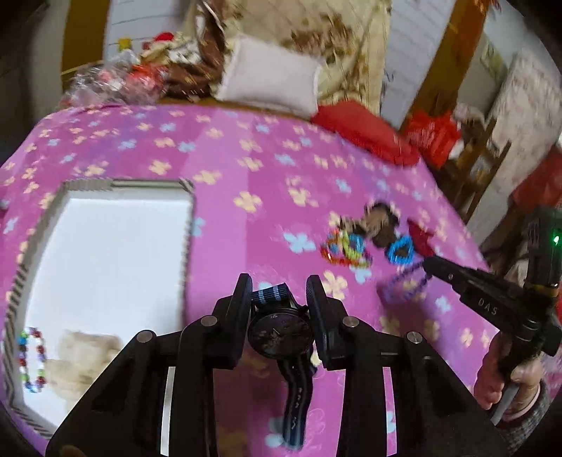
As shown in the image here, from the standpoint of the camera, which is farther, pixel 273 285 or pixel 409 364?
pixel 273 285

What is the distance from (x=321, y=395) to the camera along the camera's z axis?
0.17m

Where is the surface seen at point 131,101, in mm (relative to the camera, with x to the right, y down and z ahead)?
(-491, -433, 508)

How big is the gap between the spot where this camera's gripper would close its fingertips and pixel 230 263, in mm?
123

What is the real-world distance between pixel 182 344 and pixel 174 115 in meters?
0.57

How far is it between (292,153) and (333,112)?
38.7cm

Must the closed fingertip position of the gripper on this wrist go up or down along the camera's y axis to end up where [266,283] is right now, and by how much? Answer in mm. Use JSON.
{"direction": "down", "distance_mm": 25}

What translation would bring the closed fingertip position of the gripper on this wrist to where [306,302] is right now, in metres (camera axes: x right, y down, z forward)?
(0.032, 0.046, 0.101)

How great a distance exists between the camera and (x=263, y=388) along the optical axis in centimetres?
16.1

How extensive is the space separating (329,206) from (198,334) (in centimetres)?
32.3

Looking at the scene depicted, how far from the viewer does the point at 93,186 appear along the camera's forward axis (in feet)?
0.71

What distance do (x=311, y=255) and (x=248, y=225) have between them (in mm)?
91

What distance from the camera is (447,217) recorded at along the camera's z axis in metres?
0.51

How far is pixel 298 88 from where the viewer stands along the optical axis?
0.73 meters

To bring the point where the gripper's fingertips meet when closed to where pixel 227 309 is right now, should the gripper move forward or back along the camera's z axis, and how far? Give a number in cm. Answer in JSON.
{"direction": "back", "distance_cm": 3.8}

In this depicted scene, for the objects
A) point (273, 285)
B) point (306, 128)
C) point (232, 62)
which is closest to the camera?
point (273, 285)

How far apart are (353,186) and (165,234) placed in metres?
0.37

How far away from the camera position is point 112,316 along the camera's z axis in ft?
0.52

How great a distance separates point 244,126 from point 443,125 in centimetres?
113.7

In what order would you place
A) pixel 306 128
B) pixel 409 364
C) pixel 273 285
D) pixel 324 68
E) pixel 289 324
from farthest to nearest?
pixel 324 68 > pixel 306 128 > pixel 273 285 > pixel 289 324 > pixel 409 364

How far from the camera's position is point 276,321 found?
4.29 inches

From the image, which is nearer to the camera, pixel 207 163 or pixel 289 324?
pixel 289 324

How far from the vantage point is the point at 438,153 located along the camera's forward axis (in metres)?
0.88

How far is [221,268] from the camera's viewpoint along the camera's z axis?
0.768ft

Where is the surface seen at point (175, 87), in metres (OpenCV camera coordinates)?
(-0.372, -0.522, 0.599)

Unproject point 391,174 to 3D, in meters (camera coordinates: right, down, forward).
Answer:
(0.329, -0.162, 0.553)

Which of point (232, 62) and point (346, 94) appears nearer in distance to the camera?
point (232, 62)
